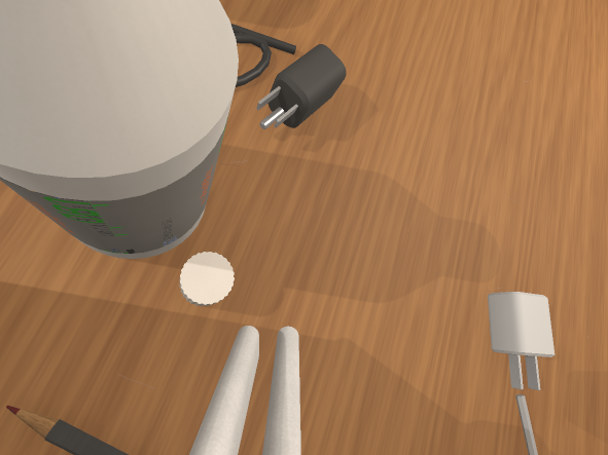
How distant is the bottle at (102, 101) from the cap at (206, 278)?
About 9.5 centimeters.
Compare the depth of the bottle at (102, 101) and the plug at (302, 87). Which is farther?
The plug.
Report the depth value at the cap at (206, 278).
About 14.3 centimeters.
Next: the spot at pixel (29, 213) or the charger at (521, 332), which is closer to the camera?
The spot at pixel (29, 213).
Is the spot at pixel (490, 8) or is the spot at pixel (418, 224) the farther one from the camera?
The spot at pixel (490, 8).
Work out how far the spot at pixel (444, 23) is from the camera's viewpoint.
About 27.2 centimeters.
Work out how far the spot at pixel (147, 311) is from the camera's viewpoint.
About 15.5 centimeters.
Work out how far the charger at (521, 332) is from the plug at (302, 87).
About 17.8 centimeters.
